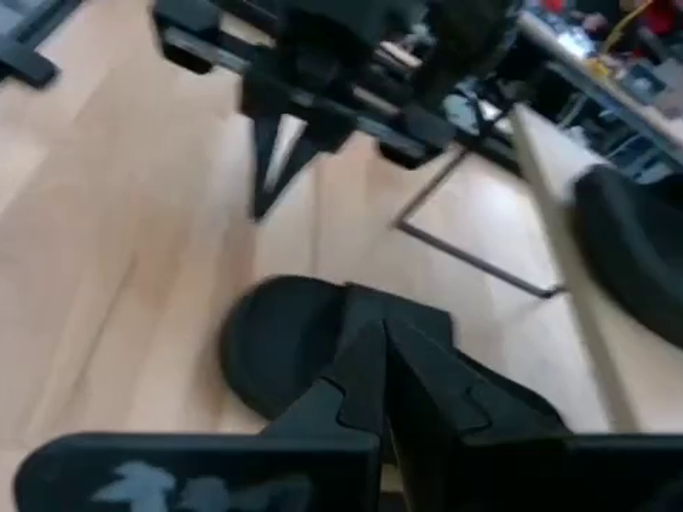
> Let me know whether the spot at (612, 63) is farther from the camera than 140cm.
Yes.
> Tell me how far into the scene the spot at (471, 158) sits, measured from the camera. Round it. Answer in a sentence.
The spot at (471, 158) has a depth from the camera of 60cm.
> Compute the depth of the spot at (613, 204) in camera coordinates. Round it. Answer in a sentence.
The depth of the spot at (613, 204) is 21cm.
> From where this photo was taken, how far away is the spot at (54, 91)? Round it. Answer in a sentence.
The image puts the spot at (54, 91) at a depth of 31cm.
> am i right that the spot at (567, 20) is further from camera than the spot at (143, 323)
Yes.
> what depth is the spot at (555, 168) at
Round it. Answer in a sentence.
The estimated depth of the spot at (555, 168) from the camera is 27cm.
